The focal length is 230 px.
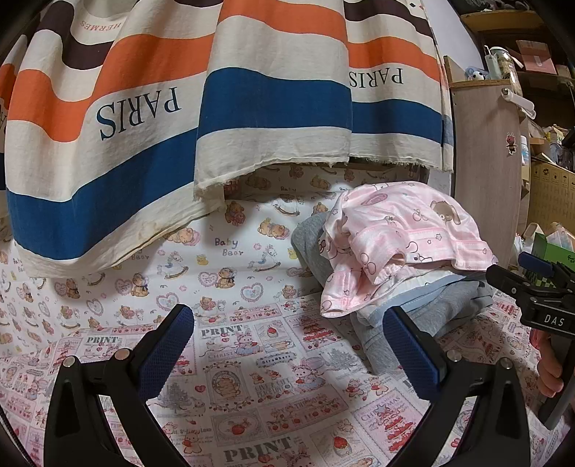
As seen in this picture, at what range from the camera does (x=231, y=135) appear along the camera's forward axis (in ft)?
0.582

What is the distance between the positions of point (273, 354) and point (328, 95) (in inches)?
12.15

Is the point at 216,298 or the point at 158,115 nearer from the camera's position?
the point at 158,115

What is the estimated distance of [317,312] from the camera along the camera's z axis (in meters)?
0.294

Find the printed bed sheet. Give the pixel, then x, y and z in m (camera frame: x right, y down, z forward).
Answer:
(251, 381), at (-0.034, 0.141, 0.178)

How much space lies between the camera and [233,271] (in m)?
0.308

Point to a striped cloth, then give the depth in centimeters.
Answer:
(178, 126), 22.6 centimeters

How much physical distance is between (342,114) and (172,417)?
14.88 inches

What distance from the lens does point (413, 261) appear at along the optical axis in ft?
0.638

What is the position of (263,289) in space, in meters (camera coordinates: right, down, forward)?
(-0.037, 0.087, 0.340)

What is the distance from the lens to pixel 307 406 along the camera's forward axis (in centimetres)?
15.0

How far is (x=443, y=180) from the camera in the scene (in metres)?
0.498

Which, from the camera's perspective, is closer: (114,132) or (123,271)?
(114,132)

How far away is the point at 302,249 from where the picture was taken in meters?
0.319

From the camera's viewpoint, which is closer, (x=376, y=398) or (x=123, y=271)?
(x=376, y=398)

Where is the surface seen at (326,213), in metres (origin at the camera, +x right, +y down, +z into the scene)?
(0.052, -0.026, 0.299)

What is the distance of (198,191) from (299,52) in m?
0.205

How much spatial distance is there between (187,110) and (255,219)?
17.2 cm

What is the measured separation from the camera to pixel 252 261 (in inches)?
12.05
